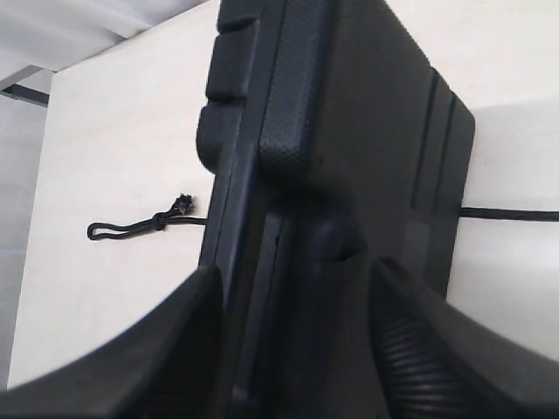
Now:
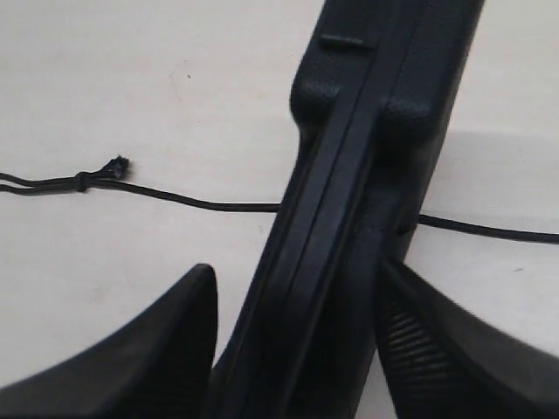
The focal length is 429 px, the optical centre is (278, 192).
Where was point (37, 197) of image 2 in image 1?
[130, 240]
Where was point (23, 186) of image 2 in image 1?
[120, 232]
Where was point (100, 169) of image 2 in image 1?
[170, 208]
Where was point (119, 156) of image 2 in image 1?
[181, 194]
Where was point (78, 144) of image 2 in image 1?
[153, 188]
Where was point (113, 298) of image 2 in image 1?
hidden
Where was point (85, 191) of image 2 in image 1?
[164, 229]
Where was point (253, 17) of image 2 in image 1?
hidden
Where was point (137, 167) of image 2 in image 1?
[199, 201]
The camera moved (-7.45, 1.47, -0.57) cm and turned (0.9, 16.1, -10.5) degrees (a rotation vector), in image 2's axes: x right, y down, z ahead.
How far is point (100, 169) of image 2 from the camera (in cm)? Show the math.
In image 1: (170, 208)
Lens distortion: small
Corrected for the turn = (170, 208) rotated by (-0.9, -16.1, 10.5) degrees = (27, 183)
Disparity in x = 27 - 100 = -73 px
Pixels from centre = 27 - 278 = -251 px
Depth = (focal length × move right - pixels from centre × move ahead) / disparity = (429 × (-7.45) - (-251) × (-0.57)) / (-73) = (-3196.05 - 143.07) / (-73) = -3339.12 / (-73) = 45.7 cm
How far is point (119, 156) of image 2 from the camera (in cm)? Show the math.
In image 1: (181, 194)
Lens distortion: small
Corrected for the turn = (181, 194) rotated by (-0.9, -16.1, 10.5) degrees = (43, 170)
Disparity in x = 43 - 119 = -76 px
Pixels from centre = 43 - 278 = -235 px
Depth = (focal length × move right - pixels from centre × move ahead) / disparity = (429 × (-7.45) - (-235) × (-0.57)) / (-76) = (-3196.05 - 133.95) / (-76) = -3330 / (-76) = 43.8 cm
